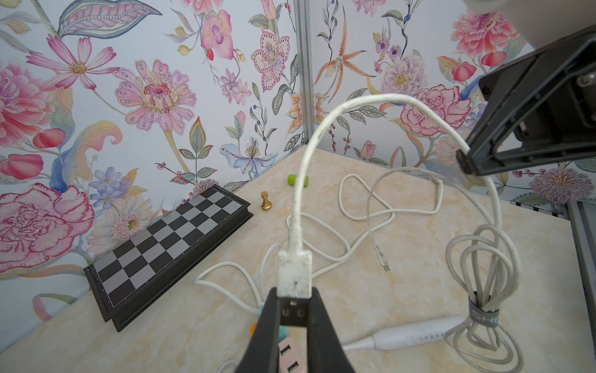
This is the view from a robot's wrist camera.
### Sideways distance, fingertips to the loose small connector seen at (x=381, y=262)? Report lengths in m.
Something like 0.168 m to the right.

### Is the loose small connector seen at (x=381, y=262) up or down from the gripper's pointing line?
Move the gripper down.

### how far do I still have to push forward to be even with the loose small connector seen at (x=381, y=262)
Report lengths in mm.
232 mm or so.

